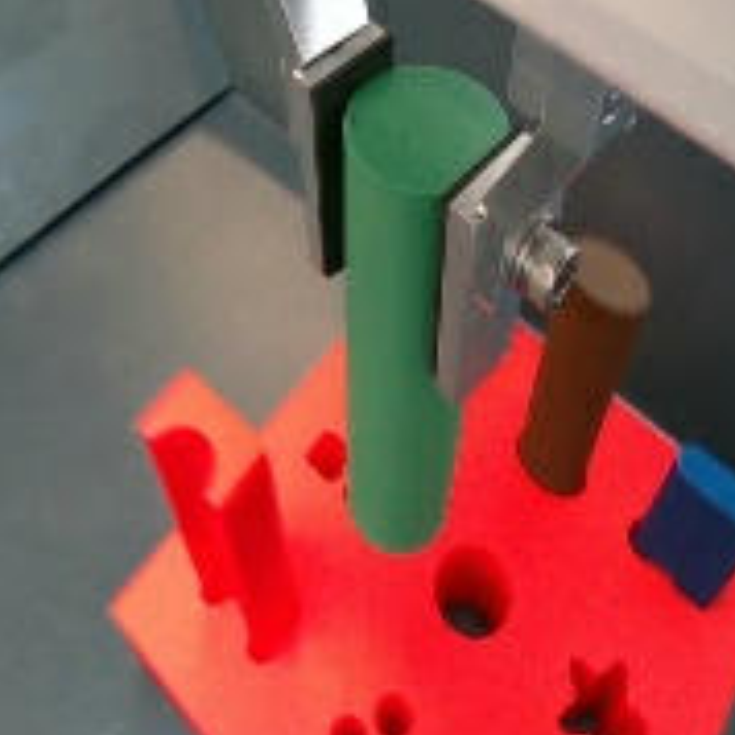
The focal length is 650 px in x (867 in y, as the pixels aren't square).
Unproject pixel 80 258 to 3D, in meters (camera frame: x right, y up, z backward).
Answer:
(-0.205, 0.058, -0.466)

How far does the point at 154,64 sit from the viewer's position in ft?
1.72

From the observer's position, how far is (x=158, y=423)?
21.4 centimetres

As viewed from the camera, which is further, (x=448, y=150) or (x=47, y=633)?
(x=47, y=633)

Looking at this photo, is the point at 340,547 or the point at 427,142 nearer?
the point at 427,142

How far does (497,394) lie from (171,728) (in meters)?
0.21

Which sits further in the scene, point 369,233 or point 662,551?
point 662,551

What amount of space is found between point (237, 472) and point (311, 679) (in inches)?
4.05

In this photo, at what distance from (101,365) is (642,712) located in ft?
1.14

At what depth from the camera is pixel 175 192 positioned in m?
0.50

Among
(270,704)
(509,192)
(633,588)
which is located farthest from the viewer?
(633,588)

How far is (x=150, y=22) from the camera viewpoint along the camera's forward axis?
0.53m

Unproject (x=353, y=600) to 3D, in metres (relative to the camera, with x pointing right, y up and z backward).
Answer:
(-0.007, -0.080, -0.289)

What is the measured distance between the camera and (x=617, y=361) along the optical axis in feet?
0.83

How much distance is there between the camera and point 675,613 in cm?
28.5

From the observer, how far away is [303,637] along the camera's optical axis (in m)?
0.28

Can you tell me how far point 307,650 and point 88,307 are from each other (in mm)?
264

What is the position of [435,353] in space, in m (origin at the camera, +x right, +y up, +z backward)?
(0.015, 0.002, -0.145)

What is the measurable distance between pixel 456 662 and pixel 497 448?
0.09 meters

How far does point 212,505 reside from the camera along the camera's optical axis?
20.0 cm

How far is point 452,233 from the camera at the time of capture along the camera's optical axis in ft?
0.37

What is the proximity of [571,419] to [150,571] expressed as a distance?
0.20 m

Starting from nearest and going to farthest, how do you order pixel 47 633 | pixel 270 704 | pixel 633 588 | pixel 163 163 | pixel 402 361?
pixel 402 361 → pixel 270 704 → pixel 633 588 → pixel 47 633 → pixel 163 163
